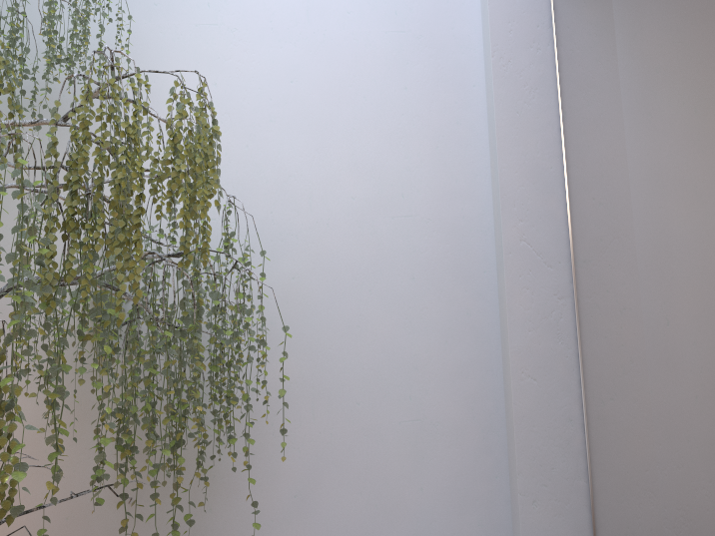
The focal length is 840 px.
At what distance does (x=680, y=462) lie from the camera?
223cm

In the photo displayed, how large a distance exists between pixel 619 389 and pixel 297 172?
5.60 ft

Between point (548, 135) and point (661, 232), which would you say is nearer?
point (661, 232)

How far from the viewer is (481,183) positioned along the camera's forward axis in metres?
3.74

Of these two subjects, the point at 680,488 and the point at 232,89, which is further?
the point at 232,89

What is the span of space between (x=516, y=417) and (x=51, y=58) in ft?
7.07

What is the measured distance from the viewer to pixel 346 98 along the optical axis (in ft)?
12.6

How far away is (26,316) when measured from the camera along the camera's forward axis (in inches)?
100

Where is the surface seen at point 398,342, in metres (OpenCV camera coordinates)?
(0.18, 0.31, 3.55)

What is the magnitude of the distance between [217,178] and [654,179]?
49.8 inches

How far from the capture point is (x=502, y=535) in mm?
3339

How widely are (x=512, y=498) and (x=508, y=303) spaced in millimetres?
793

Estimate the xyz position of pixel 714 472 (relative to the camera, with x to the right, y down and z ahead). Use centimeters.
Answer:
(90, 53, 199)

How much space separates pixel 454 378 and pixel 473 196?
815mm

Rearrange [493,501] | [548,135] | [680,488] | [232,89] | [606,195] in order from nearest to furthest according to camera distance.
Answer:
[680,488] < [606,195] < [493,501] < [548,135] < [232,89]

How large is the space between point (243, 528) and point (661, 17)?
237 centimetres

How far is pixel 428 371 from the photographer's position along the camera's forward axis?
3.52 meters

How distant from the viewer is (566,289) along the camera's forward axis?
3413 mm

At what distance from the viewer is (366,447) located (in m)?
3.44

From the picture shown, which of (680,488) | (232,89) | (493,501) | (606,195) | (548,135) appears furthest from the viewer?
(232,89)

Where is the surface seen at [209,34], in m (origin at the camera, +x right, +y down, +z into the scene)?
(-0.62, -0.99, 3.92)

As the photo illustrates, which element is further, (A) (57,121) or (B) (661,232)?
(A) (57,121)

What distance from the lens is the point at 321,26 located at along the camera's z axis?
3933 millimetres
